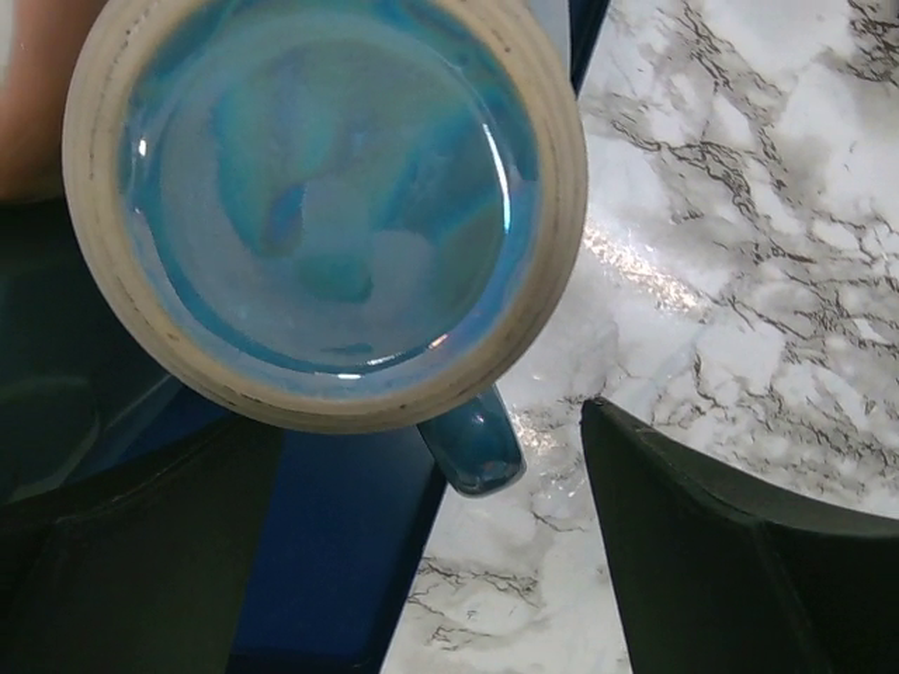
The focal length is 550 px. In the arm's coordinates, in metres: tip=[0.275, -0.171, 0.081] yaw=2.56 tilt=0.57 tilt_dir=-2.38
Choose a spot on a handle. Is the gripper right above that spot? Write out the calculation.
Handle: at (472, 443)
Where the gripper would land: (429, 413)
Offset right in the image ≈ 0.006 m
Offset up in the image ≈ 0.007 m (measured in the arm's xy plane; from this camera angle, the point appears below the landing spot)
Image right, in the arm's axes = (cos(yaw), sin(yaw)) = (cos(2.56), sin(2.56)) = (-0.836, 0.549)
Image up, in the arm's axes = (-sin(yaw), cos(yaw)) = (-0.549, -0.836)
Move = offset right × image right + offset up × image up = 0.006 × (-0.836, 0.549) + 0.007 × (-0.549, -0.836) = (-0.009, -0.003) m
Target = tip + move = (0.275, -0.171) + (-0.009, -0.003) = (0.266, -0.174) m
Length of the move = √((-0.009)² + (-0.003)²) = 0.009 m
Lined up (within 0.02 m)? 0.009 < 0.02, so yes
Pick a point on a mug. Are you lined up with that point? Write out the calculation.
Mug: at (326, 195)
Where the gripper would land: (429, 413)
Offset right in the image ≈ -0.020 m
Offset up in the image ≈ 0.060 m
Image right, in the arm's axes = (cos(yaw), sin(yaw)) = (cos(2.56), sin(2.56)) = (-0.836, 0.549)
Image up, in the arm's axes = (-sin(yaw), cos(yaw)) = (-0.549, -0.836)
Move = offset right × image right + offset up × image up = -0.020 × (-0.836, 0.549) + 0.060 × (-0.549, -0.836) = (-0.016, -0.061) m
Target = tip + move = (0.275, -0.171) + (-0.016, -0.061) = (0.259, -0.232) m
Length of the move = √((-0.016)² + (-0.061)²) = 0.063 m
Lined up (within 0.02 m)? 0.063 ≥ 0.02, so no
